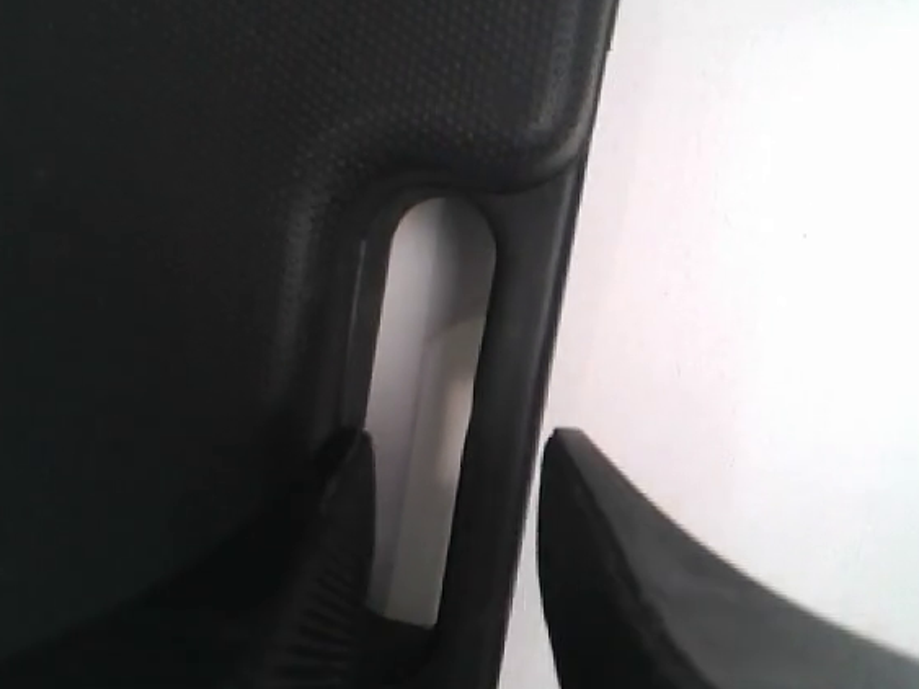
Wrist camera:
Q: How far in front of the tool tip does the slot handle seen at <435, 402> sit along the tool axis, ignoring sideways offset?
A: 2.7 in
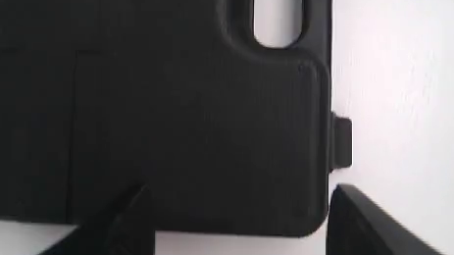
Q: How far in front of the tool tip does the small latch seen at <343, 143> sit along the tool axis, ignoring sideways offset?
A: 5.0 in
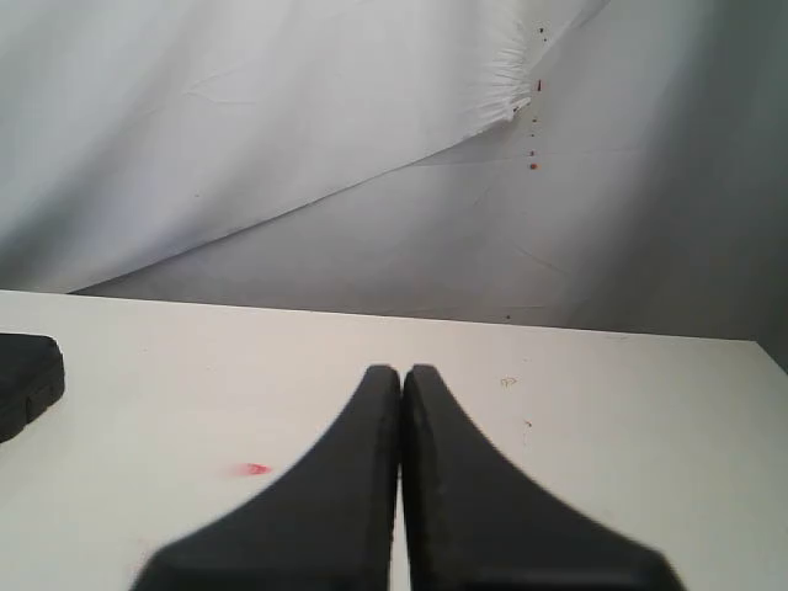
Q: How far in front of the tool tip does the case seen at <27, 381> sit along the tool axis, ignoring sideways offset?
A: 12.3 in
